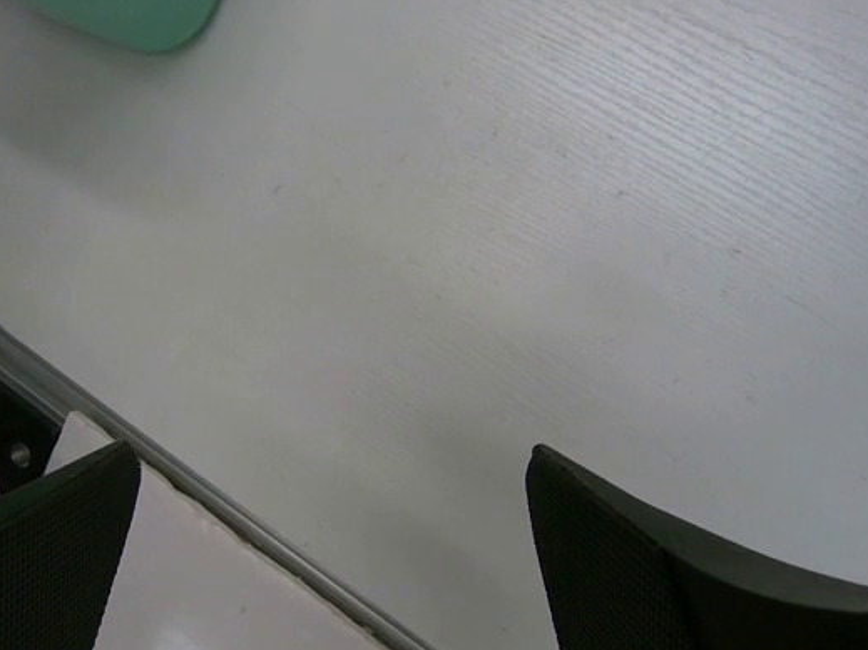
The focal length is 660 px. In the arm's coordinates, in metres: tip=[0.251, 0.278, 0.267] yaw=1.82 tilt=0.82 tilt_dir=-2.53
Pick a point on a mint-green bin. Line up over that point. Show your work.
Mint-green bin: pixel (144, 10)
Where the gripper would land: (500, 355)
Offset right in the image ≈ -0.196 m
Offset up in the image ≈ 0.193 m
Image right, in the arm's axes = (cos(yaw), sin(yaw)) = (cos(1.82), sin(1.82)) = (-0.247, 0.969)
Image up, in the arm's axes = (-sin(yaw), cos(yaw)) = (-0.969, -0.247)
Move = offset right × image right + offset up × image up = -0.196 × (-0.247, 0.969) + 0.193 × (-0.969, -0.247) = (-0.139, -0.238) m
New position = tip + move = (0.251, 0.278) + (-0.139, -0.238) = (0.112, 0.040) m
Length of the move = √((-0.139)² + (-0.238)²) = 0.276 m
Lined up before the move (within 0.02 m)? 0.276 ≥ 0.02, so no
